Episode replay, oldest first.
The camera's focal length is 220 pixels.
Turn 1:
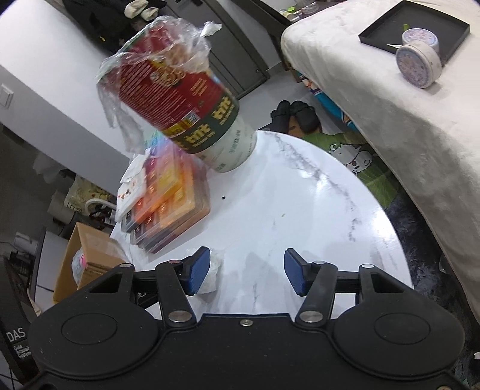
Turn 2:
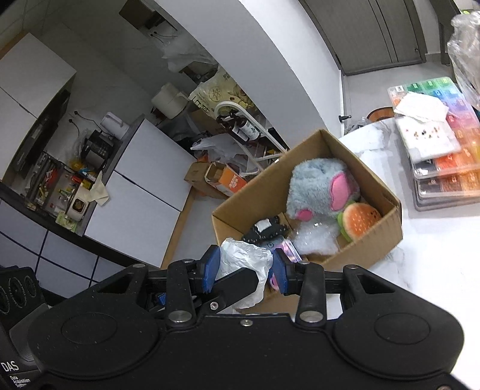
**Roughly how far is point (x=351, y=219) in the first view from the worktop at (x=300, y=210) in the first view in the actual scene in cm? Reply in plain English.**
The real-world distance between point (x=351, y=219) in the first view and the worktop at (x=300, y=210) in the first view is approximately 5.2 centimetres.

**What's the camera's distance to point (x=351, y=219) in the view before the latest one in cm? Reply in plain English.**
The camera depth at point (x=351, y=219) in the view before the latest one is 18.1 centimetres.

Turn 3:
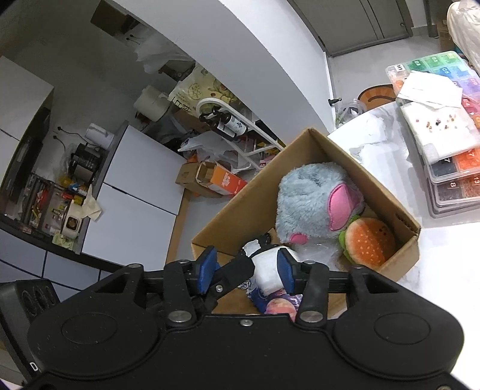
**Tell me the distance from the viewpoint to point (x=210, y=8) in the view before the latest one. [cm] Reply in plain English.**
Relative to the camera, point (x=210, y=8) in the view before the latest one sits at a depth of 55.8 centimetres.

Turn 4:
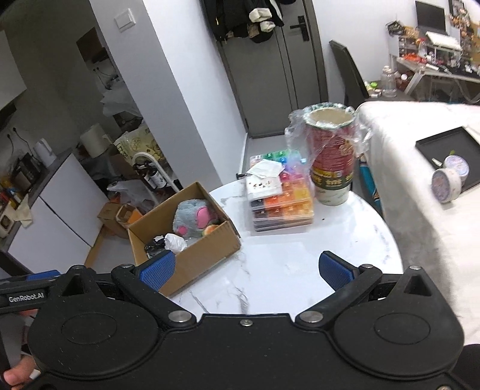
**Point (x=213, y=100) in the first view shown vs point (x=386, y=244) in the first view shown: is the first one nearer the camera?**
no

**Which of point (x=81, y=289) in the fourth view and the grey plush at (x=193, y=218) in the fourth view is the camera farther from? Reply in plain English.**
Of point (x=81, y=289) in the fourth view and the grey plush at (x=193, y=218) in the fourth view, the one sitting further away is the grey plush at (x=193, y=218) in the fourth view.

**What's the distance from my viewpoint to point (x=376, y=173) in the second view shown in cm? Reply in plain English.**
Point (x=376, y=173) in the second view shown is at a depth of 30.3 centimetres.

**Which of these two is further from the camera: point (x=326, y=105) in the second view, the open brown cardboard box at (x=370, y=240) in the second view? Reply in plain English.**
Between point (x=326, y=105) in the second view and the open brown cardboard box at (x=370, y=240) in the second view, the object deeper in the scene is point (x=326, y=105) in the second view.

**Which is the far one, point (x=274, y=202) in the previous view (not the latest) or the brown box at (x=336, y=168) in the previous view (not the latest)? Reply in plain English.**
Between the brown box at (x=336, y=168) in the previous view (not the latest) and point (x=274, y=202) in the previous view (not the latest), the one that lies farther from the camera is point (x=274, y=202) in the previous view (not the latest).

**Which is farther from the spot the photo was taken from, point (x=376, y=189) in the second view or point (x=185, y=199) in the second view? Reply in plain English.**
Seen from the camera, of point (x=376, y=189) in the second view and point (x=185, y=199) in the second view the further one is point (x=185, y=199) in the second view.

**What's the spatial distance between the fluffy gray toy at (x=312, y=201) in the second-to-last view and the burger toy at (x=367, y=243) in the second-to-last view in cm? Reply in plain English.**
As the crow flies, the fluffy gray toy at (x=312, y=201) in the second-to-last view to the burger toy at (x=367, y=243) in the second-to-last view is 7.0 centimetres.

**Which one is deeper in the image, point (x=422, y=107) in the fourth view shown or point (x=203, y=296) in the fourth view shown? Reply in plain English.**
Given point (x=203, y=296) in the fourth view shown and point (x=422, y=107) in the fourth view shown, the farther one from the lens is point (x=422, y=107) in the fourth view shown.

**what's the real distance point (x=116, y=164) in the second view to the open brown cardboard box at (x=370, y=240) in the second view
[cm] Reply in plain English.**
The distance separating point (x=116, y=164) in the second view and the open brown cardboard box at (x=370, y=240) in the second view is roughly 155.9 centimetres.

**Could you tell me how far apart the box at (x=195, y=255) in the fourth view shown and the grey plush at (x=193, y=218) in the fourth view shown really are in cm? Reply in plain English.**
The distance from the box at (x=195, y=255) in the fourth view shown to the grey plush at (x=193, y=218) in the fourth view shown is 8.7 centimetres.

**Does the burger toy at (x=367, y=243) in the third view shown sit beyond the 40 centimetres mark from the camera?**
no

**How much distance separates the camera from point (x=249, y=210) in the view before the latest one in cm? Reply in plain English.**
Along the camera's viewing axis, point (x=249, y=210) in the view before the latest one is 27.0 centimetres out.

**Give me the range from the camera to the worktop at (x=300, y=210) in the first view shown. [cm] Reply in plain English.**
In camera coordinates, the worktop at (x=300, y=210) in the first view shown has a depth of 21.5 centimetres.

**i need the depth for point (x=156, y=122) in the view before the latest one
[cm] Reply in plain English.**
The camera is separated from point (x=156, y=122) in the view before the latest one by 164.1 centimetres.

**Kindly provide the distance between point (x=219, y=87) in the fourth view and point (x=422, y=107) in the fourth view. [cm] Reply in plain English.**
Point (x=219, y=87) in the fourth view and point (x=422, y=107) in the fourth view are 140.1 centimetres apart.

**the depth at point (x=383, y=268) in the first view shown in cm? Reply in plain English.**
From the lens, point (x=383, y=268) in the first view shown is about 14.7 centimetres away.

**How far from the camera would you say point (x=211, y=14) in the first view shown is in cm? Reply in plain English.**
Point (x=211, y=14) in the first view shown lies at roughly 115.4 centimetres from the camera.

